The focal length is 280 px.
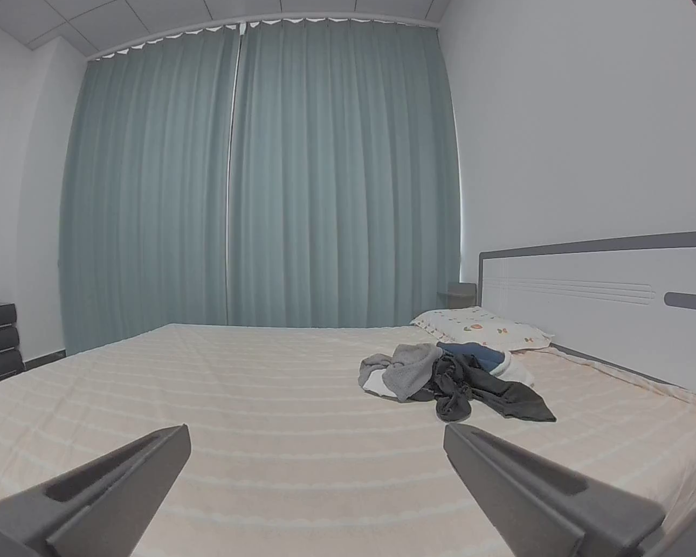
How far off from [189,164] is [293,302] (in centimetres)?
130.6

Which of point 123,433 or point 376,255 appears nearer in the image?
point 123,433

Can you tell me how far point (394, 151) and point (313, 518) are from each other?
2.134 metres

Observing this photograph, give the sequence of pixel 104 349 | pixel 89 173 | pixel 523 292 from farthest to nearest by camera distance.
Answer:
pixel 89 173 → pixel 523 292 → pixel 104 349

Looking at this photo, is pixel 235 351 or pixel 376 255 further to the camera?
pixel 376 255

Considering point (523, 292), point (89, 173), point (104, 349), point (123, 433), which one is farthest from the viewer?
point (89, 173)

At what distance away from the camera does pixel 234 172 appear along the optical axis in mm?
1849

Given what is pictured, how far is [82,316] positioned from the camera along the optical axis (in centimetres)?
173.7

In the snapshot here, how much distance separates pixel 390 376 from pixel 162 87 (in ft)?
8.847

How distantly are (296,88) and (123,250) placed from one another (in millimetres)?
1848

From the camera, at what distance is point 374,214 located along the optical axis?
6.460ft

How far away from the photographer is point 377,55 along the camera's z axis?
6.384 ft

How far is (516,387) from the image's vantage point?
2.107ft

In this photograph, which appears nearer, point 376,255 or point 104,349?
point 104,349

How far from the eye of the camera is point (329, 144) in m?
1.920

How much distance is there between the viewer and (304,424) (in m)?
0.538

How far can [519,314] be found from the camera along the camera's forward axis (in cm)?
131.2

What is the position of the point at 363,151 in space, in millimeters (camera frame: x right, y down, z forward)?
(122, -918, 1946)

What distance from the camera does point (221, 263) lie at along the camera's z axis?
72.97 inches

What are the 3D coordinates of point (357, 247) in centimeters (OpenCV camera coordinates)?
(6.9, -22.0, 195.9)

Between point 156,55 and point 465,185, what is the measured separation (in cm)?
284.6

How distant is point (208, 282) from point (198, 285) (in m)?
0.085

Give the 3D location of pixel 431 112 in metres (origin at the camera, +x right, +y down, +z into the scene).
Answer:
(0.676, -1.293, 2.000)
